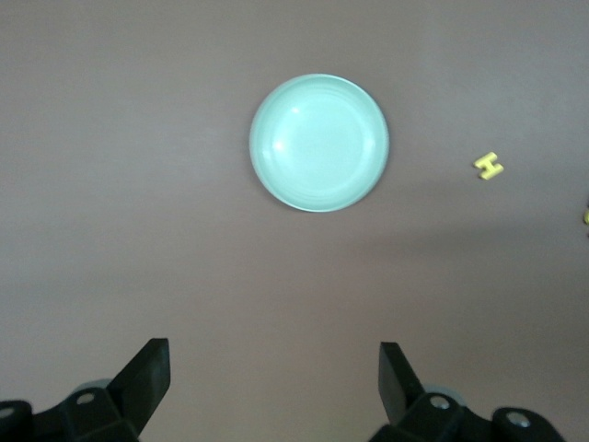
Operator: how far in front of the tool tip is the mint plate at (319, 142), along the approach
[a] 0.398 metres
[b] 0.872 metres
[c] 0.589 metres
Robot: [a] 0.398 metres
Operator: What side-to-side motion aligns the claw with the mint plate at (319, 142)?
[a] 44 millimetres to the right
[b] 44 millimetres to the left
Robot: [a] 44 millimetres to the right
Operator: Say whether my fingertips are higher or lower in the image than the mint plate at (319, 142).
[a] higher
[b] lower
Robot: [b] lower
